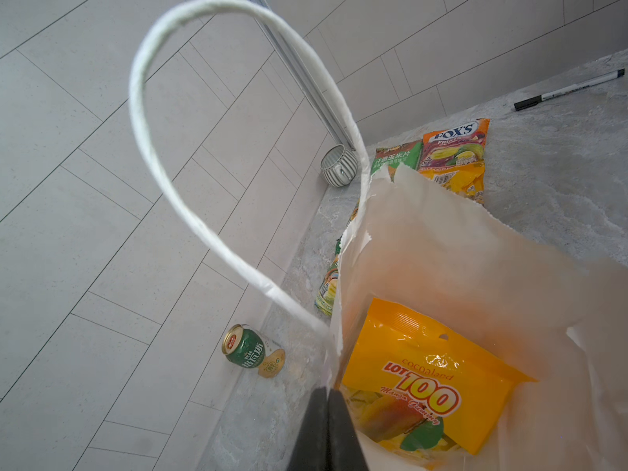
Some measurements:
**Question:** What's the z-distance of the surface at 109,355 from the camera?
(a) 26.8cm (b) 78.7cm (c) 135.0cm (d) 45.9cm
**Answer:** d

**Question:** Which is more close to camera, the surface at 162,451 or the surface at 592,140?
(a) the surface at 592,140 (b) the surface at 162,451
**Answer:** a

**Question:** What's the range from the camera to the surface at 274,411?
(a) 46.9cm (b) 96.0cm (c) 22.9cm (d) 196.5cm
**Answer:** a

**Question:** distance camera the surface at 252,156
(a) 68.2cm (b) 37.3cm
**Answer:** a

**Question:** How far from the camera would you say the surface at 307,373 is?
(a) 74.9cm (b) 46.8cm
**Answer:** b

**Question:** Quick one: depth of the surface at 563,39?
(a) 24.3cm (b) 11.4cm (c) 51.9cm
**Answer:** c

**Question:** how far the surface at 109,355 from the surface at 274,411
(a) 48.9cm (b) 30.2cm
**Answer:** b

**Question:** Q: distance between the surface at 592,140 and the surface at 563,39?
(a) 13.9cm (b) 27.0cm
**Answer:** b

